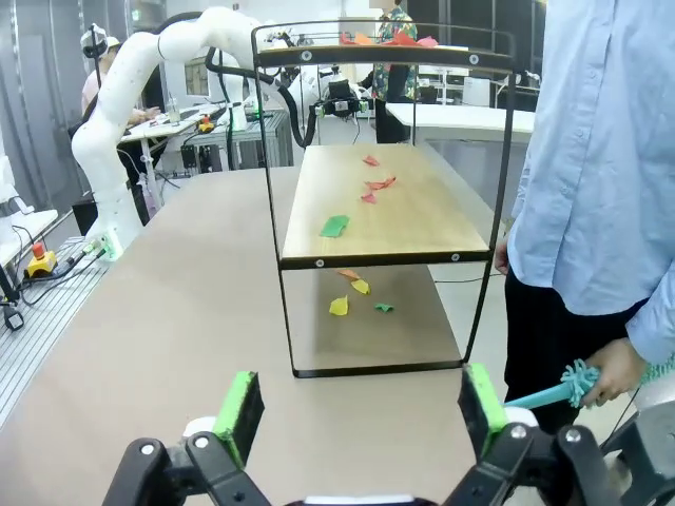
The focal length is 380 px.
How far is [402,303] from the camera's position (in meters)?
0.517

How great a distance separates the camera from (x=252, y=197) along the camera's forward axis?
929 mm

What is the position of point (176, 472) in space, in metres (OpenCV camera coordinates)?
(-0.041, 0.057, 0.089)

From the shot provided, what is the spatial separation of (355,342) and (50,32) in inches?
145.78

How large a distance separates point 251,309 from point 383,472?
31.2 cm

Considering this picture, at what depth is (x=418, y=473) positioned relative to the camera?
0.302 meters

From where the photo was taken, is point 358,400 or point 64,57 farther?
point 64,57

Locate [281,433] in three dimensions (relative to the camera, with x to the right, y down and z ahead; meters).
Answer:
(-0.048, 0.171, 0.361)

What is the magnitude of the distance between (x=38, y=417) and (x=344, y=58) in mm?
564

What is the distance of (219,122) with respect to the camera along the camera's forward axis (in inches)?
89.68

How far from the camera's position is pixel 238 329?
0.512 metres

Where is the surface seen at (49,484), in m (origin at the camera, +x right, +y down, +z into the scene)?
(-0.320, 0.253, 0.302)

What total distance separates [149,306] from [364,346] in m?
0.366

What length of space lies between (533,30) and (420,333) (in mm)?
6128

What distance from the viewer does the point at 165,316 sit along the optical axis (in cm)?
55.8

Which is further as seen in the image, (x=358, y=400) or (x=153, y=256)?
(x=153, y=256)

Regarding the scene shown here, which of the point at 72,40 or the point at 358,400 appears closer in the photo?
the point at 358,400

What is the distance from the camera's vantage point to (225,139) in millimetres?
2048

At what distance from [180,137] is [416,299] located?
7.050 feet

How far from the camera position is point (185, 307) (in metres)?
0.574

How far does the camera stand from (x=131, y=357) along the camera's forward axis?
0.483 meters

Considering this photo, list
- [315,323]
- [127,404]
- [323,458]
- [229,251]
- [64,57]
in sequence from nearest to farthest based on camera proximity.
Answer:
1. [323,458]
2. [127,404]
3. [315,323]
4. [229,251]
5. [64,57]

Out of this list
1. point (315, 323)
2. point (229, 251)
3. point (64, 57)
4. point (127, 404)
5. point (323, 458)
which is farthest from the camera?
point (64, 57)
